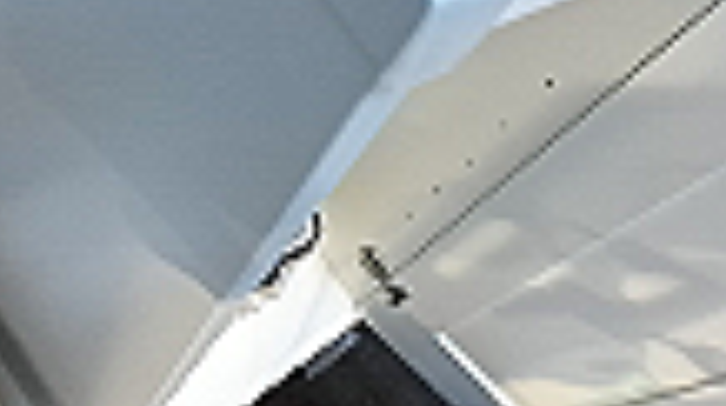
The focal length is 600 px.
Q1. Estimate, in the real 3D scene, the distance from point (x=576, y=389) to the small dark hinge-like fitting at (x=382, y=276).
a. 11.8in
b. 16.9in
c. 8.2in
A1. a

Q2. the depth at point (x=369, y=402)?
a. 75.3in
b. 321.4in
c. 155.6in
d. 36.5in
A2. d

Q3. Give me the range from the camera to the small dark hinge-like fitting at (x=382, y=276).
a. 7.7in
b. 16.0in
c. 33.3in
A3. c

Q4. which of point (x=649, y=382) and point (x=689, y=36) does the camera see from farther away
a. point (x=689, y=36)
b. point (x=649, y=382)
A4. b

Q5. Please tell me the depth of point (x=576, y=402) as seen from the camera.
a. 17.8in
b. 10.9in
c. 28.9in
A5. c

